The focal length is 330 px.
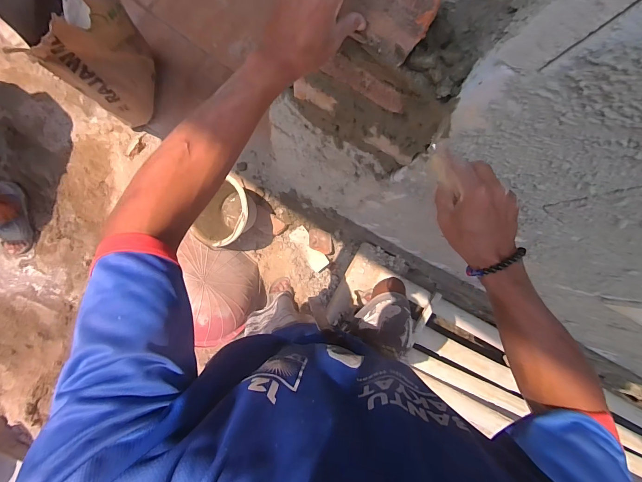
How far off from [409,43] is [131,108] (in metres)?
1.168

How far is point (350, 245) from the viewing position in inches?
55.53

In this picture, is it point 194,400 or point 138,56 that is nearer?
point 194,400

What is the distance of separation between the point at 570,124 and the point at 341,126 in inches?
15.06

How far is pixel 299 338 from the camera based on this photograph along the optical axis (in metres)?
0.534

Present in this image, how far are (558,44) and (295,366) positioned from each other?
0.401 metres

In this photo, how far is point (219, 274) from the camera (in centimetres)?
109.8

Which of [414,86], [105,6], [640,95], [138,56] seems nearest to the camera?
[640,95]

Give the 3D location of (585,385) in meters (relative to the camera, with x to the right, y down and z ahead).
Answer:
(0.281, 0.153, 0.348)

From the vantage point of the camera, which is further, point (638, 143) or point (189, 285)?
point (189, 285)

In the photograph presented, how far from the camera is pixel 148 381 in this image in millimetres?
249

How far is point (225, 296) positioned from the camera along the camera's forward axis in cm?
106.3

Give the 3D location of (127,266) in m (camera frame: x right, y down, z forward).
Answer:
(-0.168, 0.022, 0.285)

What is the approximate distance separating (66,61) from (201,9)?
65.4cm

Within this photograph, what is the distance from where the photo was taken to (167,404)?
245mm

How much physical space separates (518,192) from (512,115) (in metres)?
0.182

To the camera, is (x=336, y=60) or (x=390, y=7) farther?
(x=336, y=60)

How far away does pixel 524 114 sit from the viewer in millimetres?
383

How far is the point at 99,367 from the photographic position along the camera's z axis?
0.797 ft

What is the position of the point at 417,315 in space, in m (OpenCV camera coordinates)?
(0.376, 0.289, 1.282)

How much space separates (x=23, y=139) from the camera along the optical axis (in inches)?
51.71

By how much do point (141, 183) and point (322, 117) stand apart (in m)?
0.431

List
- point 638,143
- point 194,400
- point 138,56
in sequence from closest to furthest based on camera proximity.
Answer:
point 194,400 < point 638,143 < point 138,56
